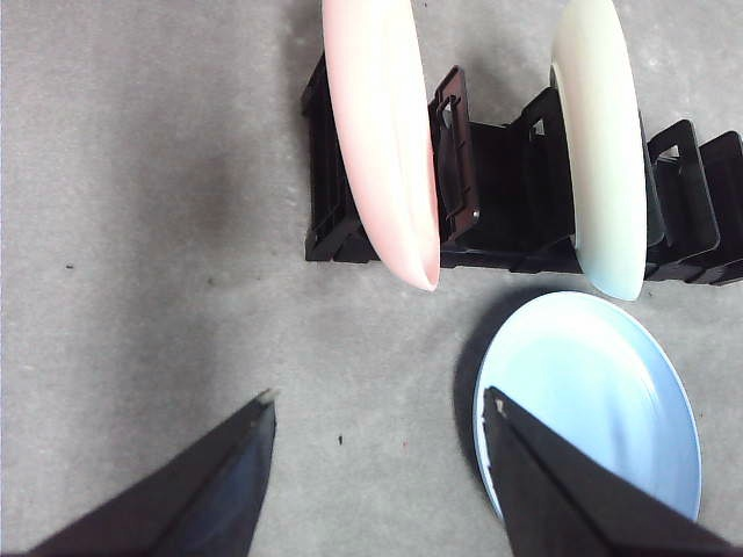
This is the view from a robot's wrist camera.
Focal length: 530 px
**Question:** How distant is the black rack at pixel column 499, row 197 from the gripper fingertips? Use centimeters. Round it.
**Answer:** Roughly 32 cm

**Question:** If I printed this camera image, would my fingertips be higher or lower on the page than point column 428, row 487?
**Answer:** Higher

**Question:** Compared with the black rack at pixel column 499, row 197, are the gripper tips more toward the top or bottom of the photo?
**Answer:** Bottom

